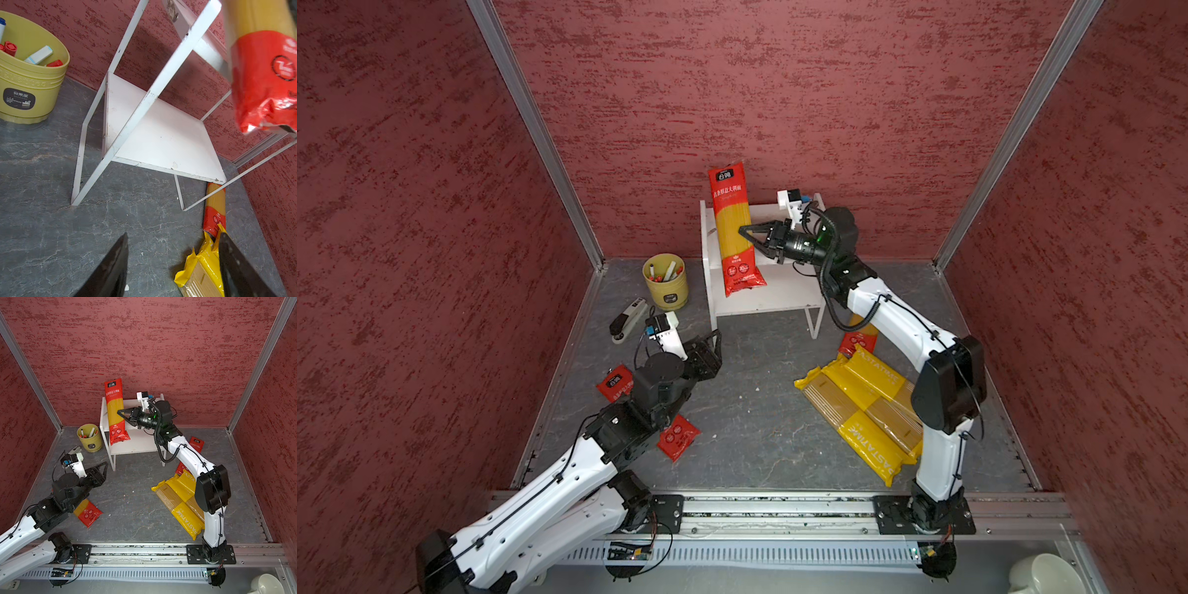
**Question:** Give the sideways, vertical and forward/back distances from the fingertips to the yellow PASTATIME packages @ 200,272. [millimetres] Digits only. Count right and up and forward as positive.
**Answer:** (61, -318, 153)

